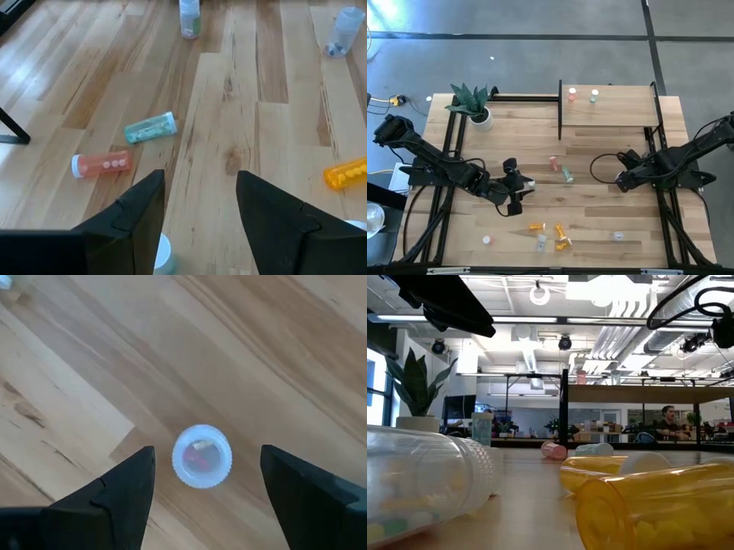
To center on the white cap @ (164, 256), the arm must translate left.
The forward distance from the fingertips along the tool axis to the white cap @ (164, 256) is 4.1 cm.
